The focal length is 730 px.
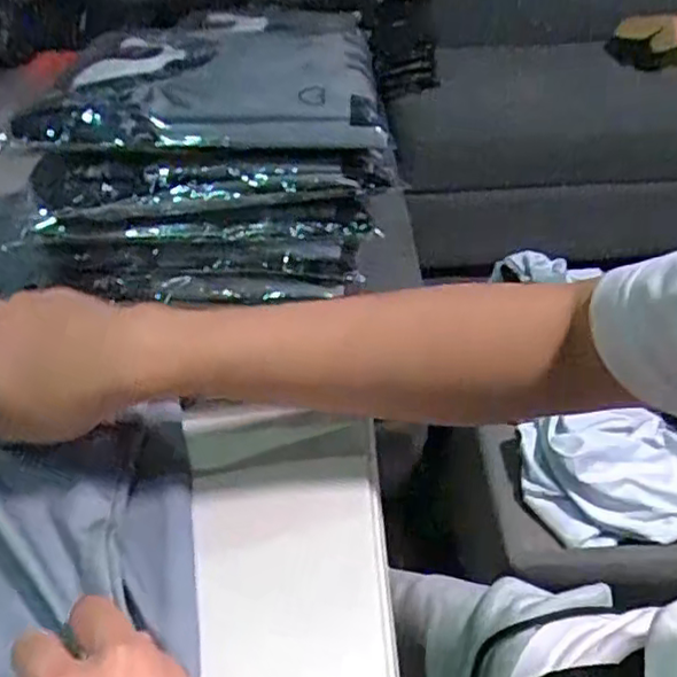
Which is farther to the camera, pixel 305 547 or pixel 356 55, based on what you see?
pixel 356 55

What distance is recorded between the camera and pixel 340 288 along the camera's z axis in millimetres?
442

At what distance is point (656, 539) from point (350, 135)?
0.723 meters

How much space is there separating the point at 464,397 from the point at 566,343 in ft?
0.203

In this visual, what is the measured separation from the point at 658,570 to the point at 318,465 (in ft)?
2.030

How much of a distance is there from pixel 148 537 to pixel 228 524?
44mm

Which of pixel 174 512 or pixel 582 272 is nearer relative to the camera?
pixel 174 512

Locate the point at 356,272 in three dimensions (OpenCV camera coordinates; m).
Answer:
(0.011, -0.039, 0.437)

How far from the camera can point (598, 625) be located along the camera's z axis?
0.518m

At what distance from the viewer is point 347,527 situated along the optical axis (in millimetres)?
408

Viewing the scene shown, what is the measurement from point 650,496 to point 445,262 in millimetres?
1228

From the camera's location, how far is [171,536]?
39.5 cm

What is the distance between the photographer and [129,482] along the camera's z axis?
1.348 ft

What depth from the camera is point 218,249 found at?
42.9 centimetres

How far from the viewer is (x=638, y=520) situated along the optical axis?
0.915 metres

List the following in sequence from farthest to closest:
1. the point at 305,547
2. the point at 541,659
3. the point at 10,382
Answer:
1. the point at 541,659
2. the point at 305,547
3. the point at 10,382

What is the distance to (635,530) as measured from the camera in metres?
0.908

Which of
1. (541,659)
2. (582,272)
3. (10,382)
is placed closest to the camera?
(10,382)

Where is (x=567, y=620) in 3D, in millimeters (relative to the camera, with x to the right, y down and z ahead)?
(167, 205, 529)

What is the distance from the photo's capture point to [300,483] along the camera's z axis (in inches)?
17.01

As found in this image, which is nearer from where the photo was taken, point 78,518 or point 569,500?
point 78,518

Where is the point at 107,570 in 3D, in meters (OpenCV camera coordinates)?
(-0.117, 0.118, 0.372)

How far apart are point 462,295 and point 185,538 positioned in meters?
0.201
